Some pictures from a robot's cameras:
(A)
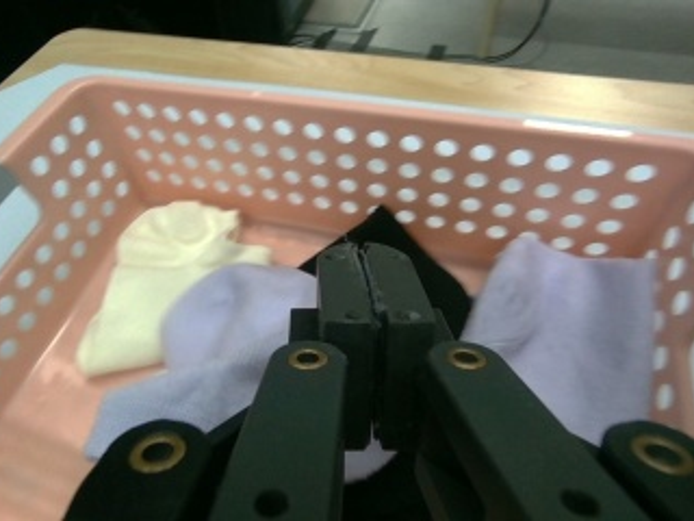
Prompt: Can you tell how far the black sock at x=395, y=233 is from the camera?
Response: Approximately 23.8 centimeters.

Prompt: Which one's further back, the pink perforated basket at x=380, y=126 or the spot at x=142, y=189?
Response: The spot at x=142, y=189.

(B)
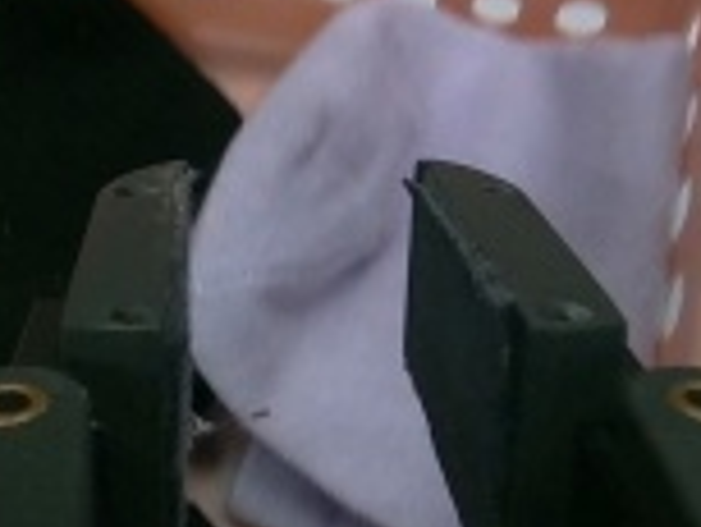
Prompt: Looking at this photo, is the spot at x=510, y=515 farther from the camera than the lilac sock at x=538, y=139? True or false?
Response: False.

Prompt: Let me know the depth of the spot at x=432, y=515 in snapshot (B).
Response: Approximately 14.8 centimeters.

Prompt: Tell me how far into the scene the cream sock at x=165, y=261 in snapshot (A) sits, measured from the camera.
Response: Approximately 24.3 centimeters.

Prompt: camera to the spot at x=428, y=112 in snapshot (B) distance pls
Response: Approximately 16.8 centimeters.

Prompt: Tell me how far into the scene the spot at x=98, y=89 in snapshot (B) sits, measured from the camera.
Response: Approximately 18.8 centimeters.

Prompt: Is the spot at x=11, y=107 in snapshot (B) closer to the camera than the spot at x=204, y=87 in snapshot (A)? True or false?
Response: True.

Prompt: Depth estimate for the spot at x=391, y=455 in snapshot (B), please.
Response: Approximately 15.1 centimeters.

